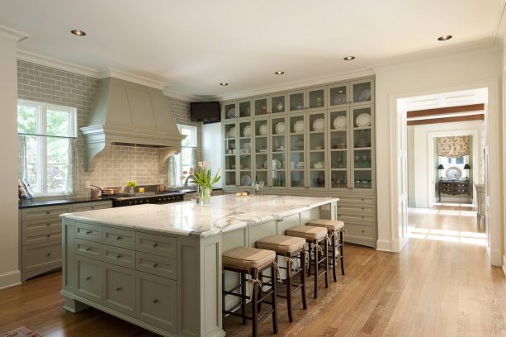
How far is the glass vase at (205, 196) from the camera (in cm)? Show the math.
Edges: (206, 186), (206, 204)
Physical size ≈ 20.0 cm
Size in pixels = 204 - 186 = 18 px
Focal length ≈ 320 px
Depth = focal length * physical size / size in pixels = 320 * 20.0 / 18 = 355.6 cm
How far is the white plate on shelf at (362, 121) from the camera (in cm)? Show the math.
Edges: (355, 120), (371, 120)
Physical size ≈ 26.2 cm
Size in pixels = 371 - 355 = 16 px
Depth = focal length * physical size / size in pixels = 320 * 26.2 / 16 = 524.0 cm
